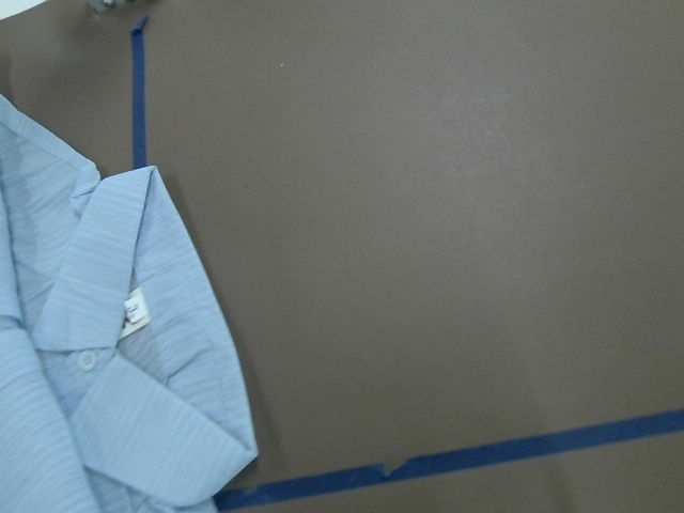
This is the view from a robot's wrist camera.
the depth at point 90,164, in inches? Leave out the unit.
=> 13.8
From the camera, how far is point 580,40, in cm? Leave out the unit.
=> 32.4
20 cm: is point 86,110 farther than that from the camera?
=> Yep
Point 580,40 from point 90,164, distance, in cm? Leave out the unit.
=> 34.6
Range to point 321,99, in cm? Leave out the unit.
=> 34.0
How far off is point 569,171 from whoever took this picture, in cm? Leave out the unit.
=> 29.4
